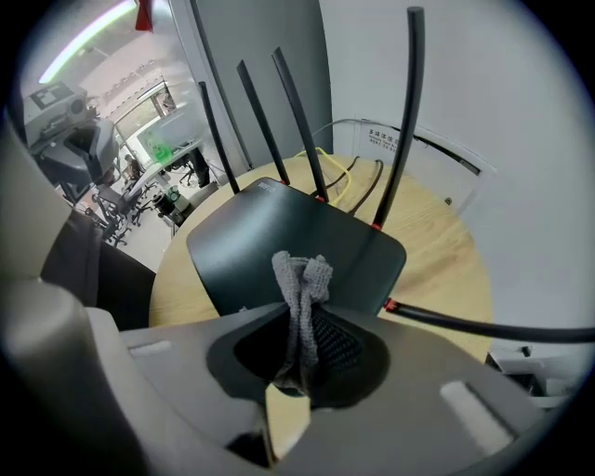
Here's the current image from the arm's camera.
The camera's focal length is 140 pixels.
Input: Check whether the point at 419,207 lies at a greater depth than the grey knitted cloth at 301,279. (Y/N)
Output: Y.
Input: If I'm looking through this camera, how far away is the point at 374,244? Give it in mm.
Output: 130
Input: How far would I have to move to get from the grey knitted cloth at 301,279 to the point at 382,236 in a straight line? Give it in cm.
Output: 9.4
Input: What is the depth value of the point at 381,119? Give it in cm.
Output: 23.6
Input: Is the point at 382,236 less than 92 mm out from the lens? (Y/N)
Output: N.
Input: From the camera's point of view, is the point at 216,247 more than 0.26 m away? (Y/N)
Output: N.
